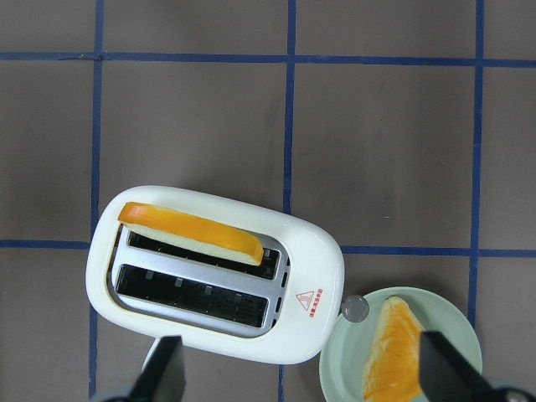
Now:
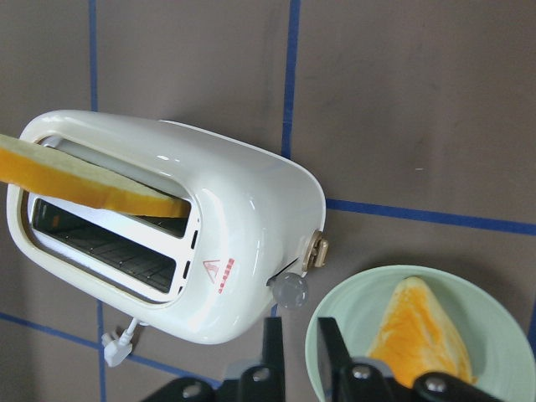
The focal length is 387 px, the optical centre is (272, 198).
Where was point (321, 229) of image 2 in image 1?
hidden
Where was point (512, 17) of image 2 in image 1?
[433, 118]
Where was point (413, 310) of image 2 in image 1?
[401, 319]
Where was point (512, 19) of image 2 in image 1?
[433, 119]
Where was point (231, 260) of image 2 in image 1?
[320, 290]
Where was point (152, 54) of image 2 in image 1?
[161, 134]
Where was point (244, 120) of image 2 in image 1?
[250, 187]
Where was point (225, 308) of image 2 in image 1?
[316, 328]
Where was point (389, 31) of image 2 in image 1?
[358, 123]
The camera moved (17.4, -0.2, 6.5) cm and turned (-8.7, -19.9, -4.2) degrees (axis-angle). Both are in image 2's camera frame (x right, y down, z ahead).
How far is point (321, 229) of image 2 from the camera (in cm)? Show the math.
In image 1: hidden, so can't triangulate
Depth ~ 36.8 cm
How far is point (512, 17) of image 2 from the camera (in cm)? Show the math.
In image 1: (433, 118)
Lens distortion: small
With the camera's turn undone = (433, 118) rotated by (8.7, 19.9, 4.2) degrees = (652, 45)
Parallax in x = 652 - 512 = 140 px
Pixels from centre = 652 - 272 = 380 px
Depth = (focal length * move right - pixels from centre * move ahead) / parallax = (387 * 17.4 - 380 * 6.5) / 140 = (6733.8 - 2470) / 140 = 4263.8 / 140 = 30.5 cm
